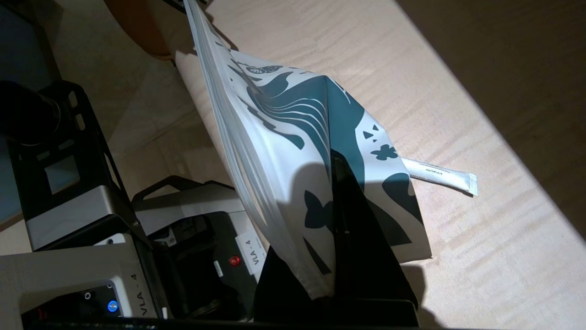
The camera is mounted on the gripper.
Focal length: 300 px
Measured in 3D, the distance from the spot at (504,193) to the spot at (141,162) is 122.6 centimeters.
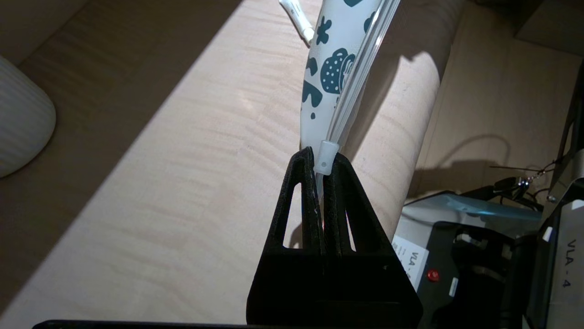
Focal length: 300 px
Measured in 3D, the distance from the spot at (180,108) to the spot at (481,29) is 153.4 centimeters.
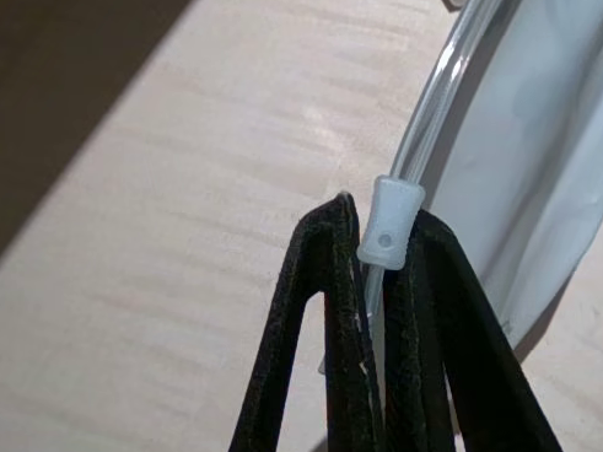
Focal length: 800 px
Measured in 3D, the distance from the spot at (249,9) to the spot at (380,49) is 5.2 centimeters.
